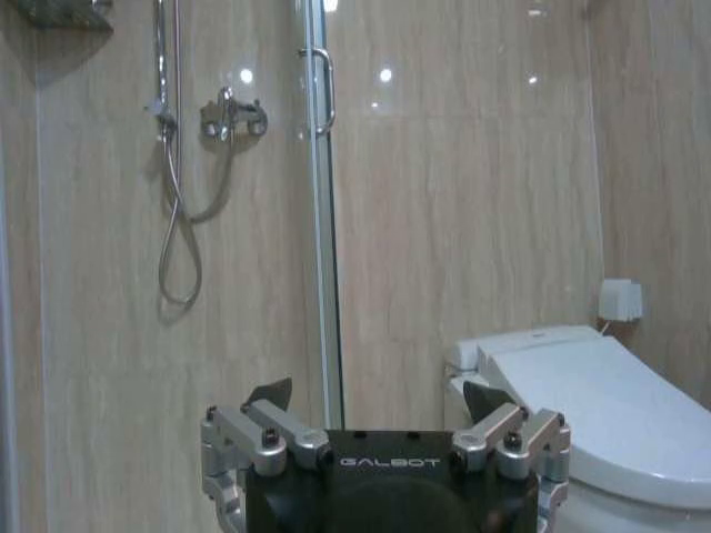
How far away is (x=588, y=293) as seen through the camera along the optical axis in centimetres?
141.1

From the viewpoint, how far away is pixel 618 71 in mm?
1351

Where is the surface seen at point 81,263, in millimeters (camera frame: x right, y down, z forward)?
(-855, -8, 1074)

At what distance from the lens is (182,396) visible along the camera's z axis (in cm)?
110.6

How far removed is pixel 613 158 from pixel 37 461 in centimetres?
203.5

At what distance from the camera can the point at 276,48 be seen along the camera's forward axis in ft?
4.076

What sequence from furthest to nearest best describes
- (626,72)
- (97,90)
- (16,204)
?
(626,72) → (97,90) → (16,204)

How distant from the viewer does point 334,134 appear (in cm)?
125.5

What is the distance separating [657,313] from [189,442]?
1.564 m

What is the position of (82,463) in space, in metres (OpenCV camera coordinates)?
(-0.827, 0.431, 1.040)

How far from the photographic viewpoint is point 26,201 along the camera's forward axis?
39.77 inches

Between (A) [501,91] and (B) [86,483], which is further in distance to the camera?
(A) [501,91]

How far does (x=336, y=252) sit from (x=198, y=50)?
0.777 metres

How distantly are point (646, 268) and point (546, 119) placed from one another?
542mm

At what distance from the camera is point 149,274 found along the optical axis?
1110mm

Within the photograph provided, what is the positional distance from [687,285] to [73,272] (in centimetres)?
188.3

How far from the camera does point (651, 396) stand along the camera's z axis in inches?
32.87

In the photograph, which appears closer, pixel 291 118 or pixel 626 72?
pixel 291 118

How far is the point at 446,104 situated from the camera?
1.354m

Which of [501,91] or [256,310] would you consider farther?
[501,91]

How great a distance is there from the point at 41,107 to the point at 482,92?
1469 mm

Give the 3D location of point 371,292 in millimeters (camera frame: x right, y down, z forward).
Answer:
(24, 64, 1248)

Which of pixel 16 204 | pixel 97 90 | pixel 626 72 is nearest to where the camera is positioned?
pixel 16 204
